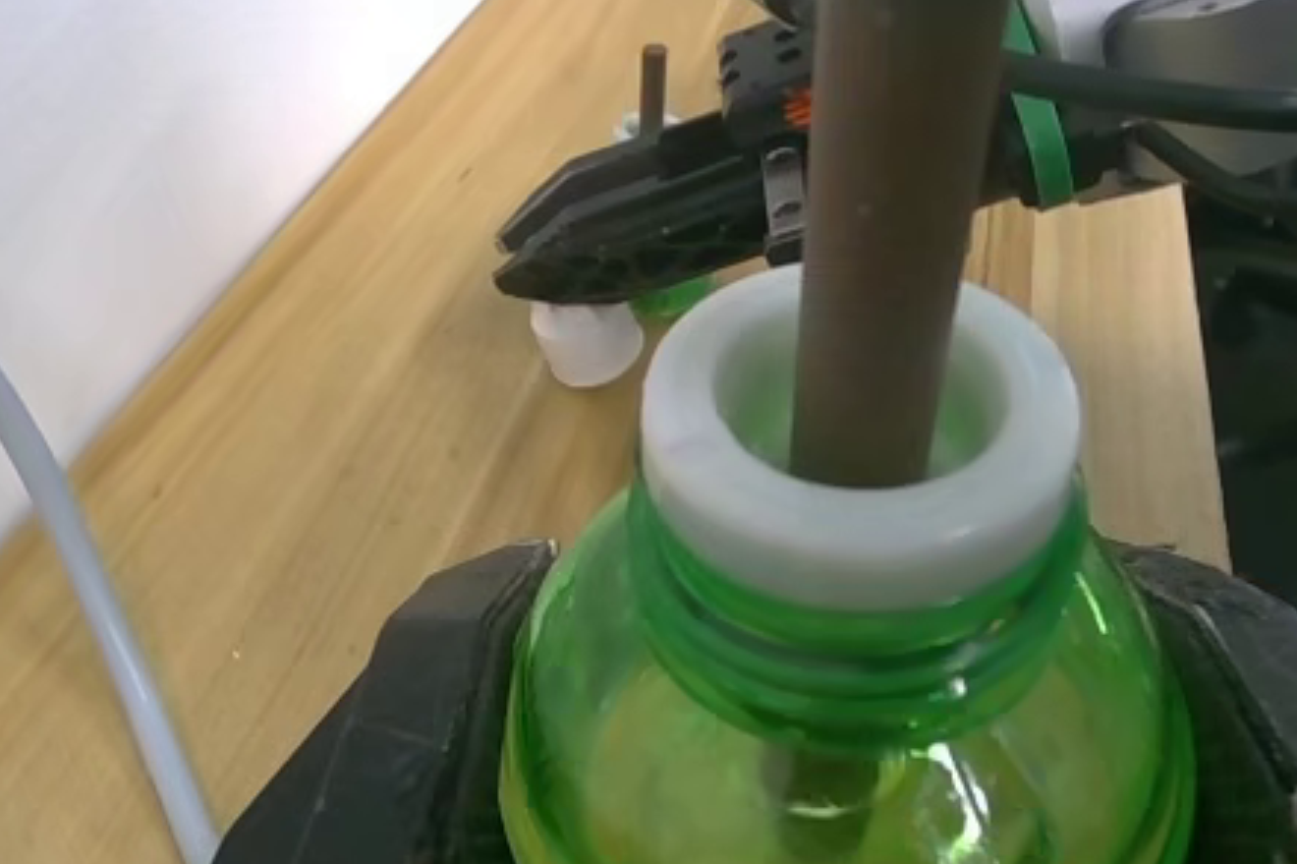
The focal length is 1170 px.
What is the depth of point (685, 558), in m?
0.06
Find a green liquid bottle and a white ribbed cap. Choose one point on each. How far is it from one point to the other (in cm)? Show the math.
Green liquid bottle: at (850, 765), depth ≈ 6.4 cm
White ribbed cap: at (838, 549), depth ≈ 5.7 cm
Gap across the image ≈ 1.2 cm
Depth gap = 6.4 - 5.7 = 0.7 cm
Total distance = √(gap across the image² + depth gap²) = √(1.2² + 0.7²) = 1.4 cm
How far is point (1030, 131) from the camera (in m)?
0.25
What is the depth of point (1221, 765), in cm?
6.9
